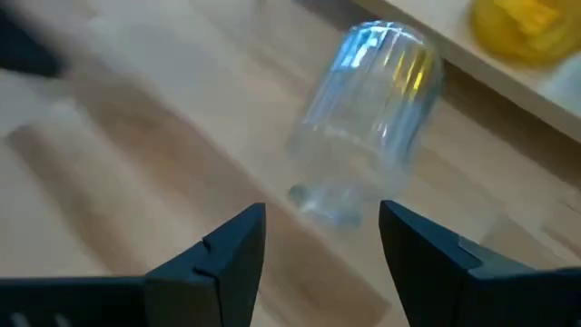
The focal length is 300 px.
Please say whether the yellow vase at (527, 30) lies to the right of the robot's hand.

Yes

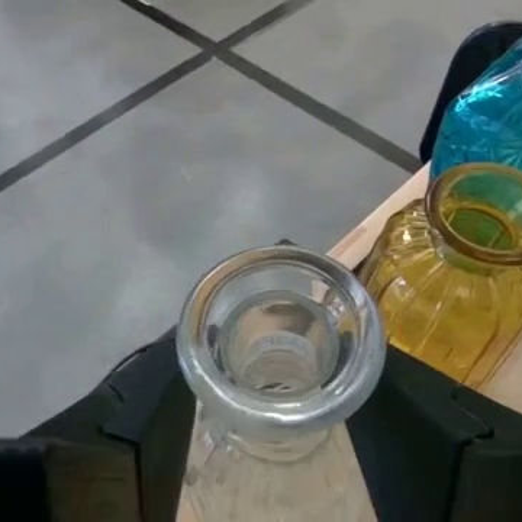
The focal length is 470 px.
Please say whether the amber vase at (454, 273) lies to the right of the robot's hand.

Yes

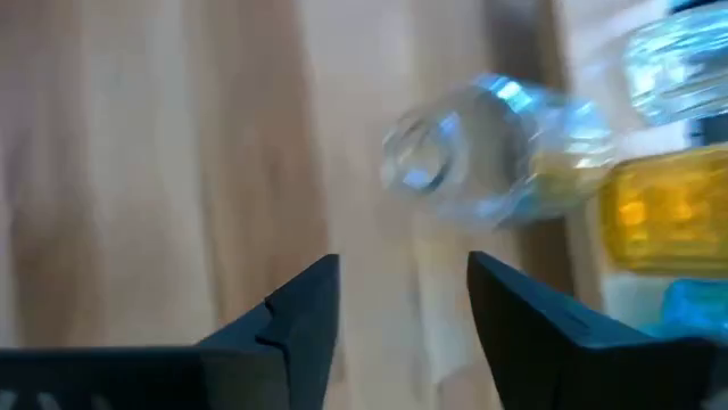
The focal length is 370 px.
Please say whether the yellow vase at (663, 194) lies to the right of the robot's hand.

Yes

